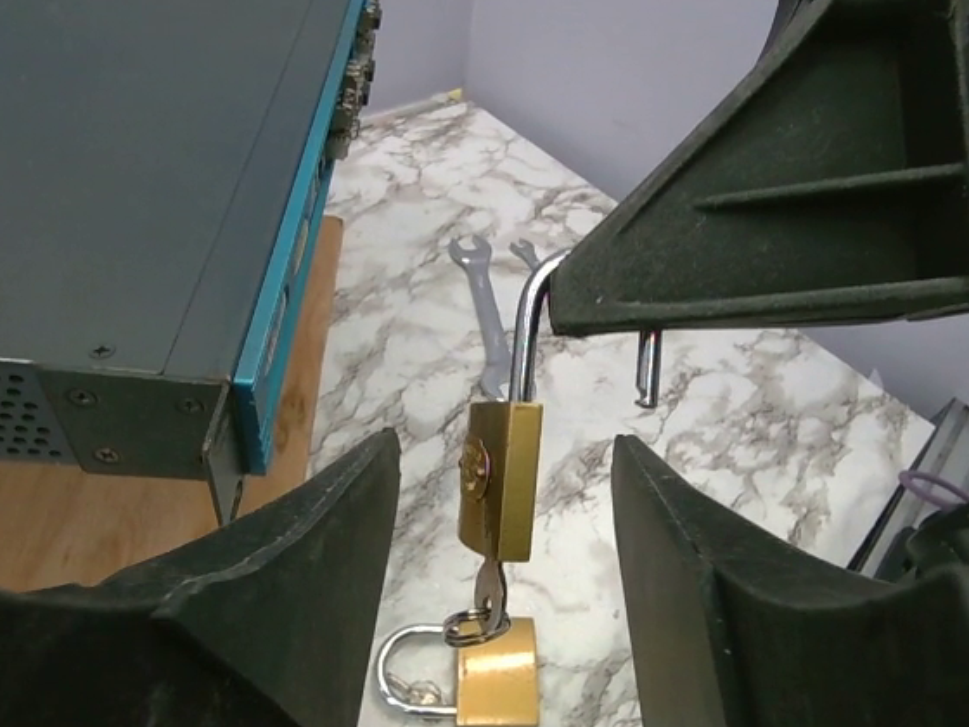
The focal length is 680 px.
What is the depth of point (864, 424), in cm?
66.8
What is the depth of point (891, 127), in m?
0.14
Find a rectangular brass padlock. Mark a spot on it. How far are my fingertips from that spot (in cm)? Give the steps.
Where the fingertips would meet: pixel (505, 452), depth ≈ 14.9 cm
Rectangular brass padlock: pixel (500, 454), depth ≈ 13.3 cm
Ahead = object depth − fingertip depth = 13.3 − 14.9 = -1.6 cm
Right of the fingertips ≈ 0.0 cm
Down from the fingertips ≈ -0.2 cm
Distance = √(ahead² + right² + down²) = √((-1.6)² + 0.0² + (-0.2)²) = 1.6 cm
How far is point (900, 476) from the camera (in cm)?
62.6
